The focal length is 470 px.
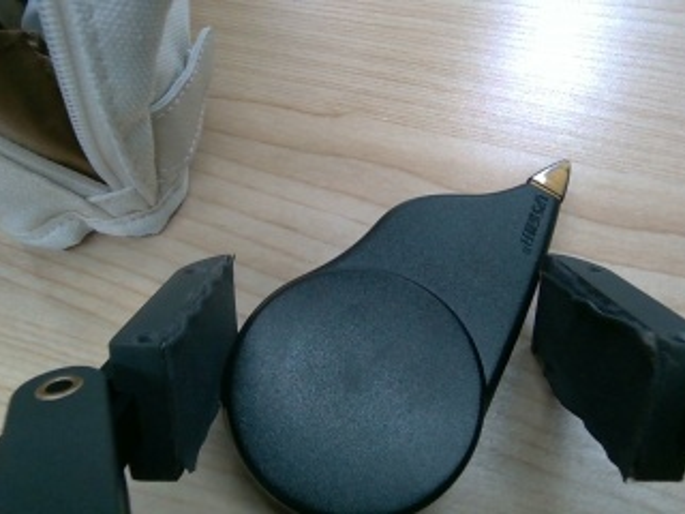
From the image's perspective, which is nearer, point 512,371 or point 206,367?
point 206,367

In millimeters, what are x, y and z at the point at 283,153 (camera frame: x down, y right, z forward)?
(-30, -17, 136)

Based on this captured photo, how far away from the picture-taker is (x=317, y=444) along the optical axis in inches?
2.79

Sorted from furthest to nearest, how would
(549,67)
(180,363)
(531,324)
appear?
(549,67) > (531,324) > (180,363)

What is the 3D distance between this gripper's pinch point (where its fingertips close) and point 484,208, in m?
0.03

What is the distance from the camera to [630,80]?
14.6 centimetres

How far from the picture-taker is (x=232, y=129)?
0.467 feet

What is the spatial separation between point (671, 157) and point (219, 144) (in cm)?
13.0

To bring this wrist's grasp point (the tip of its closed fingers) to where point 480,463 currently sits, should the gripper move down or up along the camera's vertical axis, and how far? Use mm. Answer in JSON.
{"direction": "down", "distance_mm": 35}

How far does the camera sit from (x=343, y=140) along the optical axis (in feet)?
0.45

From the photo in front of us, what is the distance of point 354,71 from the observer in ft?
0.50

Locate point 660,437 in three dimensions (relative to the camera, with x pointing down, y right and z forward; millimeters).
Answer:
(24, 43, 62)

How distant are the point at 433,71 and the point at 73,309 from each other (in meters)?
0.13

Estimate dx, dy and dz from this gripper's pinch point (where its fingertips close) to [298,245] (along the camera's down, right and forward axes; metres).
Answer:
(-0.009, -0.021, 0.008)

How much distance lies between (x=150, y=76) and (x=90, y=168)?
0.087 feet

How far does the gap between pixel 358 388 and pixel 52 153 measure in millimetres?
75

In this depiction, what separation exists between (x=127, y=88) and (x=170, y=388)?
54 millimetres

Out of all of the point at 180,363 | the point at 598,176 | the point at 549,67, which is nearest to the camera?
the point at 180,363

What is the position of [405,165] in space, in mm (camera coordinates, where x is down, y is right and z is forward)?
(-26, 18, 132)

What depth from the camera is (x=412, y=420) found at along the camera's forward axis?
0.07 meters

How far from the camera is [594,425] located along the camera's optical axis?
0.238 feet

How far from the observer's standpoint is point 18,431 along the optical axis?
0.172 feet

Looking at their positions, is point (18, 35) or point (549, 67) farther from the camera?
point (549, 67)

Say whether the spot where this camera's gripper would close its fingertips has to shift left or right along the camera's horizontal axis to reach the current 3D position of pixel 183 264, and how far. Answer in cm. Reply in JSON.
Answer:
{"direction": "left", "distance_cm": 5.1}

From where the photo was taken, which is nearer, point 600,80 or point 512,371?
point 512,371

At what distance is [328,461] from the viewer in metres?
0.07
